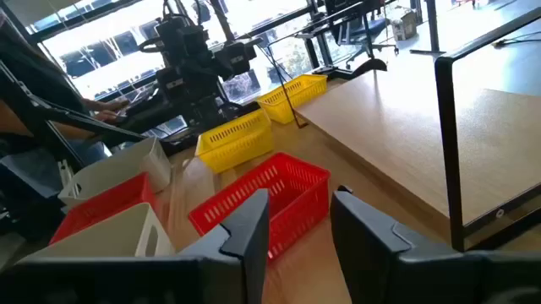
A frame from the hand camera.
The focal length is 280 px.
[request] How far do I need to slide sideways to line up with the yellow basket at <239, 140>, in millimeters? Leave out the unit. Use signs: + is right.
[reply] -77
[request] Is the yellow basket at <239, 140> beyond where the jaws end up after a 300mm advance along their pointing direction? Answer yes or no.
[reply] yes
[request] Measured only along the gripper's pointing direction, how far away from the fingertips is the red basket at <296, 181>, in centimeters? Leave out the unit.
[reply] 23.6
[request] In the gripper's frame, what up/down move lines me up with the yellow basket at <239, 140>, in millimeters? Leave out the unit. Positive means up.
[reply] -105
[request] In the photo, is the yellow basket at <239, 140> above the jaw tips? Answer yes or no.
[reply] yes
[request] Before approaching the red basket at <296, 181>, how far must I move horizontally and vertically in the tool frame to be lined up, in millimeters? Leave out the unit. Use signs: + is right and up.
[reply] (18, -109)
